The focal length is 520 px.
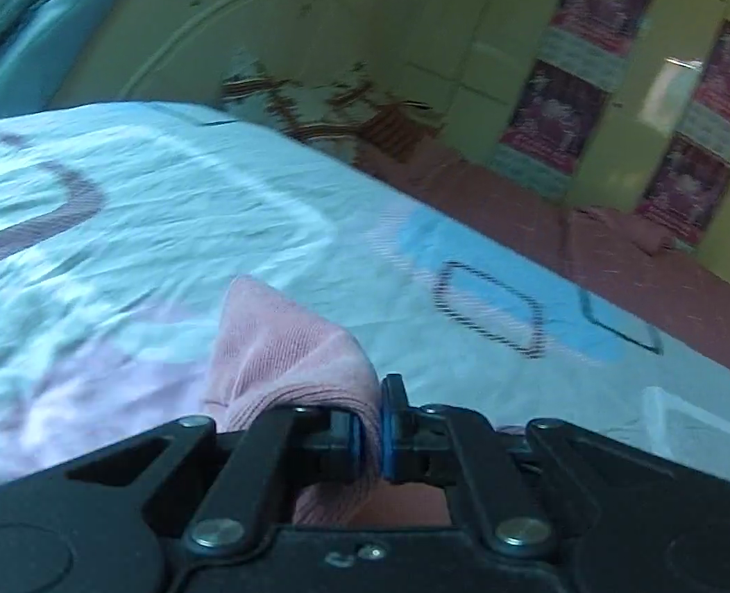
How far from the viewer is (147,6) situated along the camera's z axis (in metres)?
0.705

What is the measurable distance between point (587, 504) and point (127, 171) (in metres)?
0.411

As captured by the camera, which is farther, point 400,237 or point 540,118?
point 540,118

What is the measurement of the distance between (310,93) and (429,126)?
1.177 meters

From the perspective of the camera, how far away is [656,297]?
1.318 meters

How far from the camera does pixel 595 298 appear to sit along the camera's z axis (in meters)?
0.539

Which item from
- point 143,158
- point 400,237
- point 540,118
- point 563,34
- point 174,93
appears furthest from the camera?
point 540,118

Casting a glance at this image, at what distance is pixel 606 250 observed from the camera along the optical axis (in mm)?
1476

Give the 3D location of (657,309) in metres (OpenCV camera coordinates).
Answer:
(0.788, 0.046, 1.239)

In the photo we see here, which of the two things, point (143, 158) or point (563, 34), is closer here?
point (143, 158)

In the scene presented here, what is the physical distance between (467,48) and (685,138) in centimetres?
113.4

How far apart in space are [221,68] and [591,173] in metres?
1.862

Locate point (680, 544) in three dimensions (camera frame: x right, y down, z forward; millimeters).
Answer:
(41, 33, 53)

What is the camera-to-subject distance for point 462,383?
0.342 m

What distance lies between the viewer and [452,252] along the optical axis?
19.64 inches

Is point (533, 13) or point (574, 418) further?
point (533, 13)

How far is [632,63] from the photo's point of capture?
6.401 feet

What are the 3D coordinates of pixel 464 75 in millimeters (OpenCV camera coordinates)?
(468, -1033, 2245)

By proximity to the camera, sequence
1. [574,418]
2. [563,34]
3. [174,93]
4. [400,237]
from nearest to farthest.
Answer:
[574,418]
[400,237]
[174,93]
[563,34]

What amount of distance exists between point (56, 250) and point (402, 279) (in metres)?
0.264

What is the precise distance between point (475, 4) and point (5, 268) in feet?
7.761

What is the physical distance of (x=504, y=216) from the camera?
5.109 ft

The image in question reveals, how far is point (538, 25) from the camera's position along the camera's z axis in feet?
6.634
